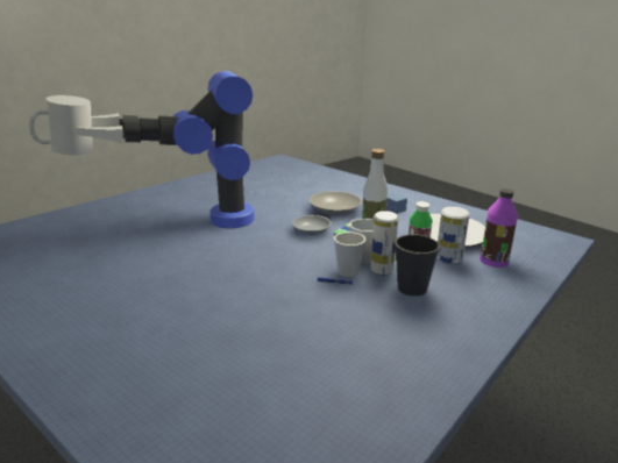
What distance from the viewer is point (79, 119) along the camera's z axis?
1.064 metres

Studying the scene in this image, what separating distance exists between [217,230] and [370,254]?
1.370ft

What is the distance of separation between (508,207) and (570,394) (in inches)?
42.81

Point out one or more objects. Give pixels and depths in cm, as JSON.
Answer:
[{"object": "bottle", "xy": [499, 230], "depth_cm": 103.7}, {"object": "mug", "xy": [65, 125], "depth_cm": 105.6}, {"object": "bowl", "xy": [311, 225], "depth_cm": 128.3}]

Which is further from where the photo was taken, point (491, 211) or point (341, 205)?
point (341, 205)

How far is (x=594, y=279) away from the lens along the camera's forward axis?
2.472m

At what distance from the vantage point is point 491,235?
1.053 m

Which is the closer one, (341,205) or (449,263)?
(449,263)

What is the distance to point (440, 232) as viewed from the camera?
3.533ft

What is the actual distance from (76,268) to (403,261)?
2.287 ft

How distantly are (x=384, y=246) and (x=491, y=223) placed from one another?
0.260m

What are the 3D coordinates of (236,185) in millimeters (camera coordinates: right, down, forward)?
(-181, -118, 1251)

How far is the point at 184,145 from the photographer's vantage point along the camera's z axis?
115.4 cm

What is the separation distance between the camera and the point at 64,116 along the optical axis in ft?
3.441

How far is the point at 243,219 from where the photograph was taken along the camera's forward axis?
1.269 m

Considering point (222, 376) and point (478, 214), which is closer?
point (222, 376)

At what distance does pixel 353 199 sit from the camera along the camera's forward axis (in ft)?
4.653

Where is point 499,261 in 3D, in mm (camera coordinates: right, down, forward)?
(443, 69, 1066)
